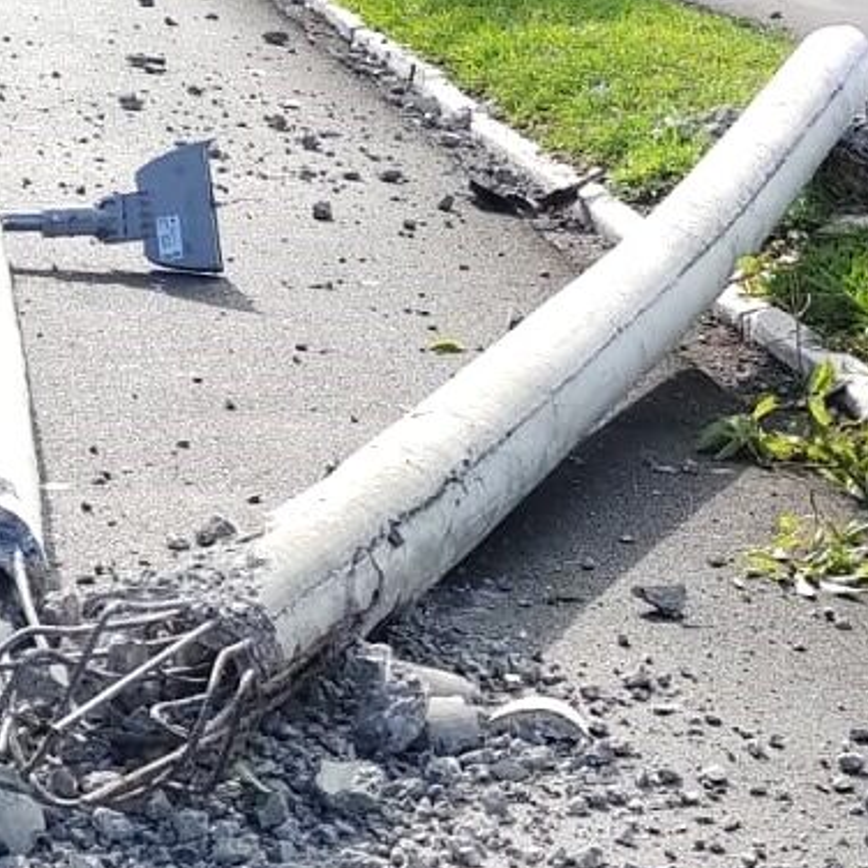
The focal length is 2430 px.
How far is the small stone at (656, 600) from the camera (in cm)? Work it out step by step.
Edge pixels: (631, 594), (688, 594)
Actual size: about 11.9 cm
Size in pixels = 688 - 631 = 57 px
Depth = focal length * actual size / size in pixels = 2430 * 11.9 / 57 = 507.3 cm
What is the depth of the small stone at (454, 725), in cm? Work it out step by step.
Edge pixels: (454, 695), (454, 756)
Actual size: about 10.7 cm
Size in pixels = 756 - 695 = 61 px
Depth = focal length * actual size / size in pixels = 2430 * 10.7 / 61 = 426.2 cm
